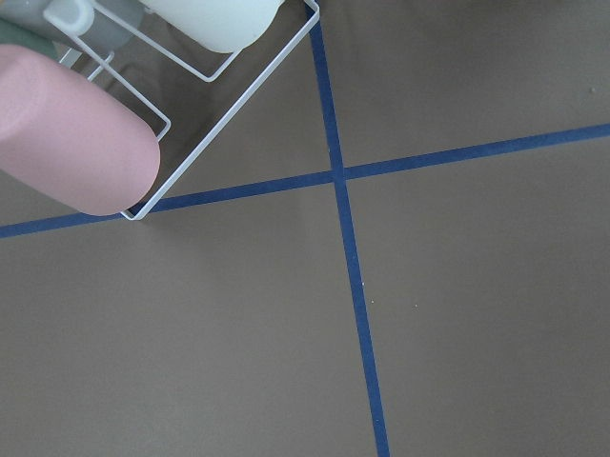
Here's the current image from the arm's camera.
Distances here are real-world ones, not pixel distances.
(1) What's the spatial distance between pixel (x=194, y=435) and pixel (x=46, y=385)?
Solution: The real-world distance between pixel (x=194, y=435) and pixel (x=46, y=385) is approximately 13.6 centimetres.
(2) Judging from the image, how far is pixel (x=479, y=387) from pixel (x=44, y=31)?
Solution: The estimated distance from pixel (x=44, y=31) to pixel (x=479, y=387) is 39.1 centimetres.
(3) Any idea how far pixel (x=410, y=78) is from pixel (x=571, y=122)?
Solution: The distance separating pixel (x=410, y=78) and pixel (x=571, y=122) is roughly 13.1 centimetres.
(4) Need depth of pixel (x=46, y=385) from the camera.
Solution: The distance between the camera and pixel (x=46, y=385) comes out to 38.2 centimetres.
(5) I want to know how far pixel (x=479, y=387) is from the camera.
Solution: Relative to the camera, pixel (x=479, y=387) sits at a depth of 36.1 centimetres.
(6) Looking at this photo, what's the depth of pixel (x=194, y=435)?
Solution: From the lens, pixel (x=194, y=435) is about 37.6 centimetres away.
(7) please estimate depth for pixel (x=44, y=31)
Solution: The camera is separated from pixel (x=44, y=31) by 24.6 centimetres.
